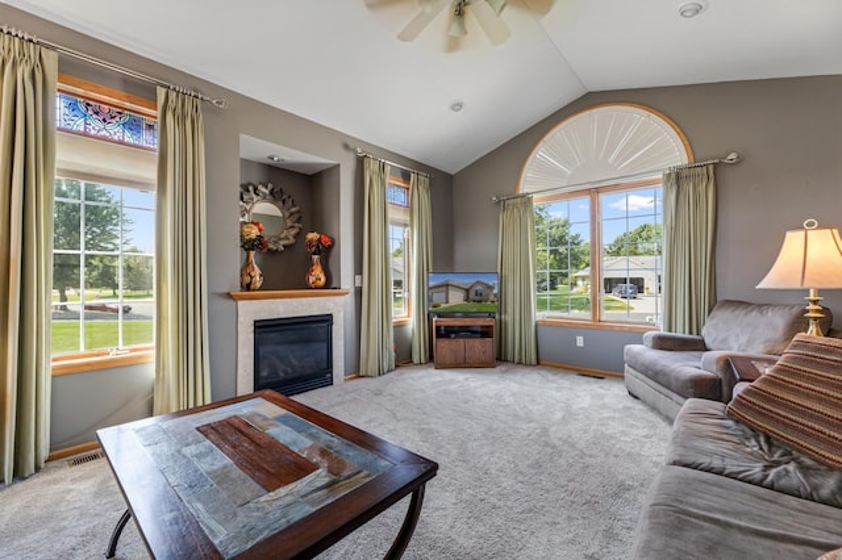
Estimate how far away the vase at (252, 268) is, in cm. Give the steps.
Edge pixels: (251, 250), (251, 291)
Real size ≈ 37.3 cm
Apparent size = 291 − 250 = 41 px
Focal length ≈ 360 px
Depth = focal length × real size / apparent size = 360 × 37.3 / 41 = 327.5 cm
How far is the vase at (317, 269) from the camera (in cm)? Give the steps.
Edge pixels: (316, 254), (316, 288)
Real size ≈ 36.4 cm
Apparent size = 288 − 254 = 34 px
Depth = focal length × real size / apparent size = 360 × 36.4 / 34 = 385.4 cm
